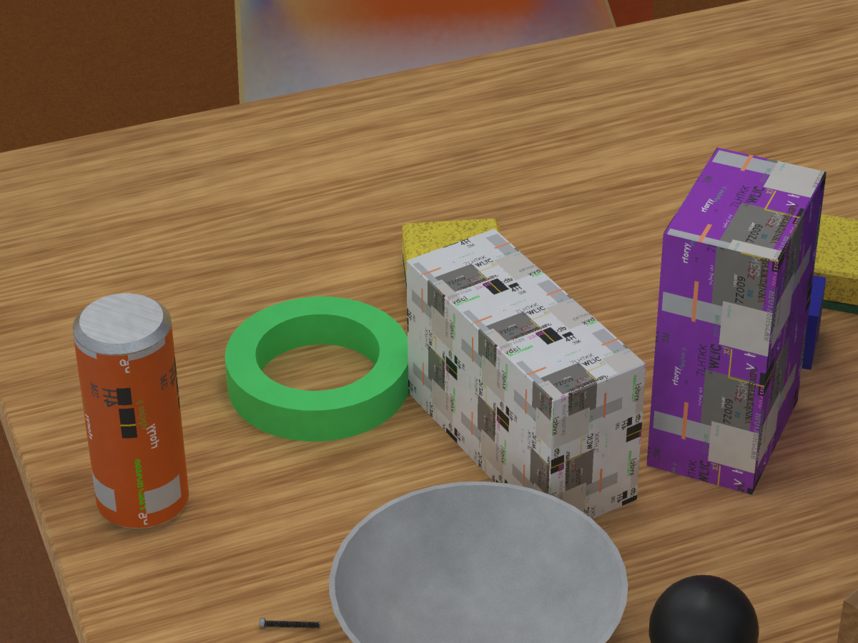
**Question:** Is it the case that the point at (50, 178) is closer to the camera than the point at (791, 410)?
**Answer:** no

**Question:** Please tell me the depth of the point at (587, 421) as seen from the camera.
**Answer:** Roughly 116.6 cm.

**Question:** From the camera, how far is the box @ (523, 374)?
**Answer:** 116.1 cm.

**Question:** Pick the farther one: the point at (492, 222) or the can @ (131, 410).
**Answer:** the point at (492, 222)

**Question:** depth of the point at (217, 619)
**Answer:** Roughly 115.4 cm from the viewpoint.

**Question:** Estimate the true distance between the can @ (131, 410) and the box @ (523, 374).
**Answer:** Looks like 21.4 cm.

